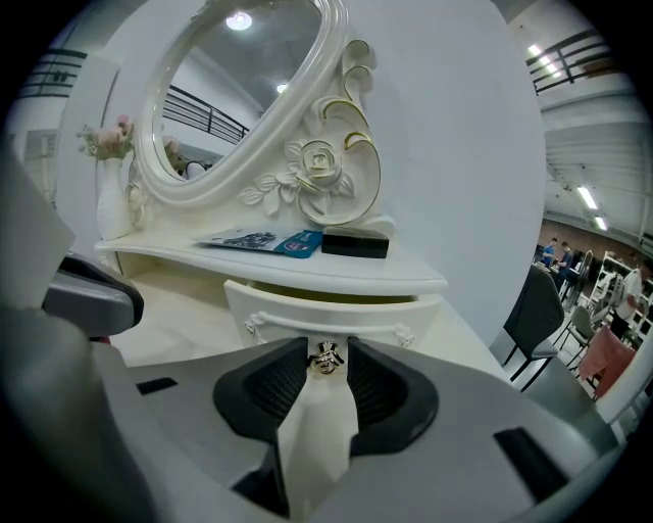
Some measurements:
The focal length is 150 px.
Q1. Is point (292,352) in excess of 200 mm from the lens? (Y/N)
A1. N

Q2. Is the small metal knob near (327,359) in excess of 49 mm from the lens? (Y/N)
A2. Y

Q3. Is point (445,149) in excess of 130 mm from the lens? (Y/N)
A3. Y

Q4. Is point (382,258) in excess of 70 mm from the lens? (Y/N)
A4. Y

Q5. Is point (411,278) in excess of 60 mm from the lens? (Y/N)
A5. Y

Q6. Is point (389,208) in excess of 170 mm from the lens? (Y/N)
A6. Y

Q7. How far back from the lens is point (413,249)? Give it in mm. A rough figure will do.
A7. Point (413,249) lies at roughly 253 mm from the camera.

